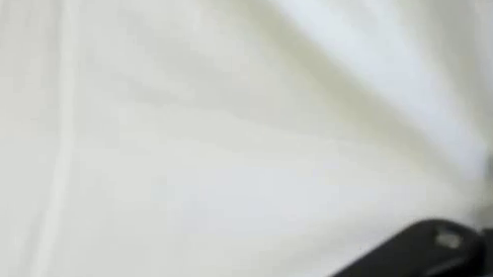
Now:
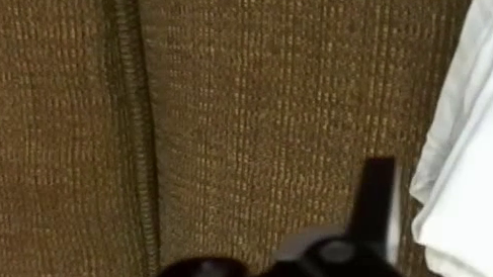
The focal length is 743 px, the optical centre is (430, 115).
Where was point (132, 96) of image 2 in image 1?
out of view
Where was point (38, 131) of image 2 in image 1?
out of view
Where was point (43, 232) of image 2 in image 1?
out of view
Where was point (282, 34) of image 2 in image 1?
out of view
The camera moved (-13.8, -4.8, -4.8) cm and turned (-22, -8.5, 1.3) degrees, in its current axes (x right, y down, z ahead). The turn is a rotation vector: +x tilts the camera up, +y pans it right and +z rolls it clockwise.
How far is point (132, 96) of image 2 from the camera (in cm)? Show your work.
Same point in image 1: out of view, so can't triangulate
Depth by eye ≈ 34.8 cm
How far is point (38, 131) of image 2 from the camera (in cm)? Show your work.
Same point in image 1: out of view, so can't triangulate
Depth by eye ≈ 36.8 cm
